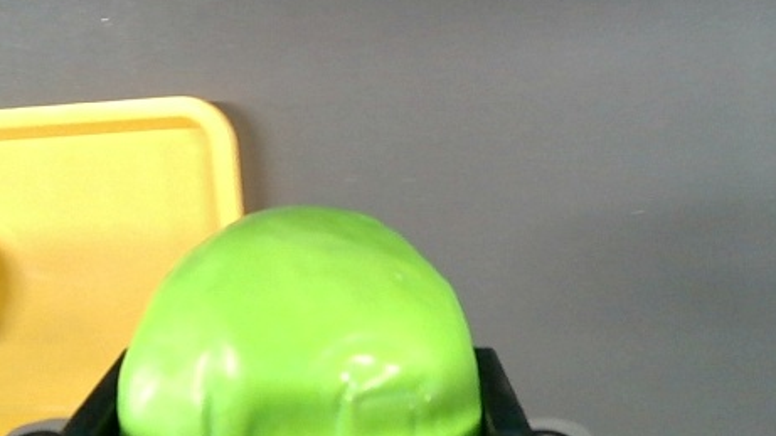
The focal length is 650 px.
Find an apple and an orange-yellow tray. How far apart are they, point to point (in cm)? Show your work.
Apple: pixel (303, 377), depth ≈ 12.5 cm
Orange-yellow tray: pixel (49, 169), depth ≈ 48.7 cm
Gap in the image plane ≈ 21.3 cm
Depth gap = 48.7 - 12.5 = 36.2 cm
Straight-line distance = sqrt(gap in the image plane^2 + depth gap^2) = sqrt(21.3^2 + 36.2^2) = 42.0 cm
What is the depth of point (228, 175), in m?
0.448
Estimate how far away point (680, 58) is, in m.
0.453
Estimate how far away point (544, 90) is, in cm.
46.1
